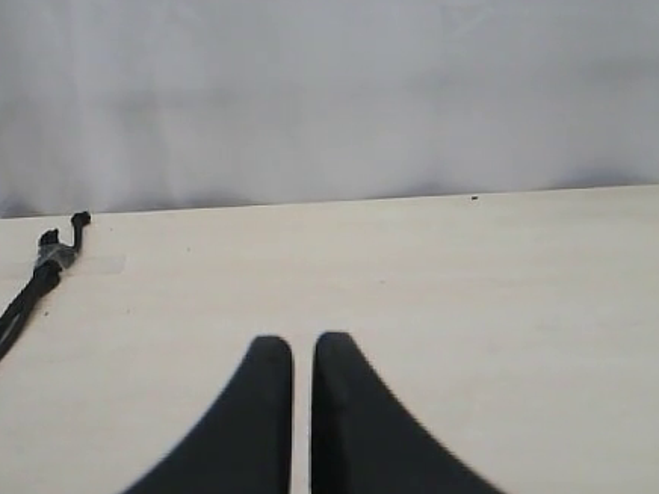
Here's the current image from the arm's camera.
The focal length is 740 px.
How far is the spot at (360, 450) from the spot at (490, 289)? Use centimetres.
51.4
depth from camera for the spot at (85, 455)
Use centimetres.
43.1
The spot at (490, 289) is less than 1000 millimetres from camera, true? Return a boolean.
True
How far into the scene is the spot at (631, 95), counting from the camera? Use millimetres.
721
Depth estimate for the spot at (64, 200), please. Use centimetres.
76.1
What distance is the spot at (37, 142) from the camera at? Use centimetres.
72.7
